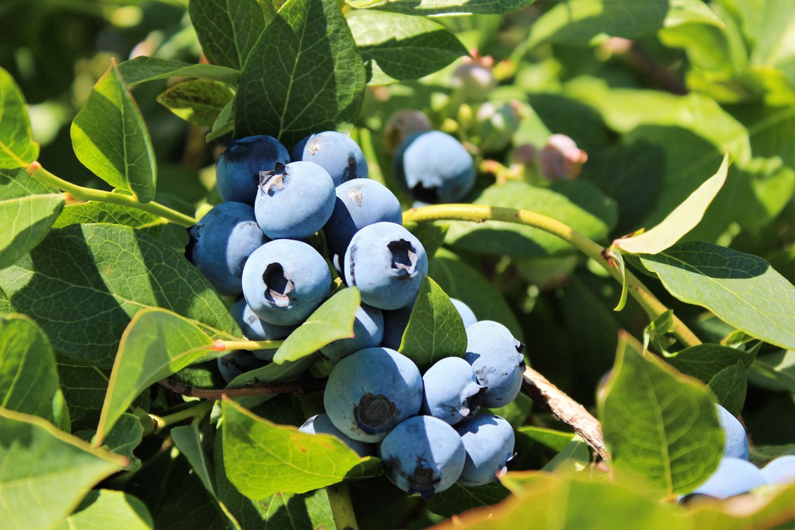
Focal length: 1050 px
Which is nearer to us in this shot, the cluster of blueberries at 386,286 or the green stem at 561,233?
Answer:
cluster of blueberries
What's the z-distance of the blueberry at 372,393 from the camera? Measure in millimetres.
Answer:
159
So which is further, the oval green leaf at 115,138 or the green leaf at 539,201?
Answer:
green leaf
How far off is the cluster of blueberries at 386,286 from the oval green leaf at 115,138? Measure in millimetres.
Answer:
49
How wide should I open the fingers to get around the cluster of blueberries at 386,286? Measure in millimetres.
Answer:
49
